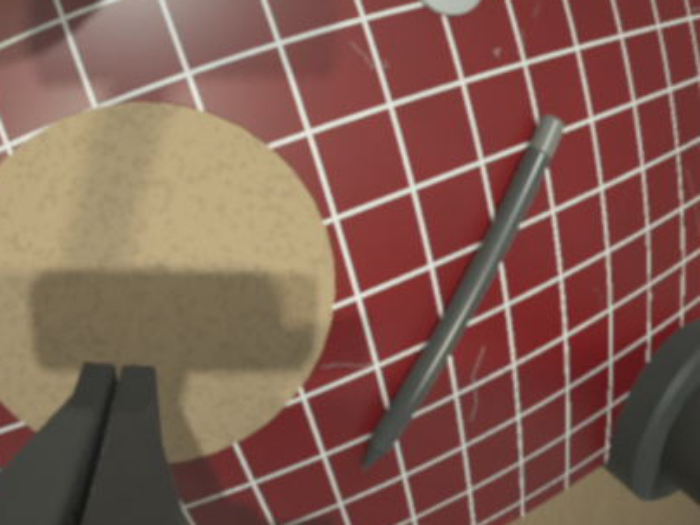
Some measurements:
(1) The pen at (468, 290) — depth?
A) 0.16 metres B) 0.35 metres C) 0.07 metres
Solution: A) 0.16 metres
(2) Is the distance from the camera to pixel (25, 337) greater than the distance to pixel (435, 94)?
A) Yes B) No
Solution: B) No
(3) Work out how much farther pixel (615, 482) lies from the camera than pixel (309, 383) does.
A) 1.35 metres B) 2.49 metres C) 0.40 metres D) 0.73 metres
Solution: A) 1.35 metres
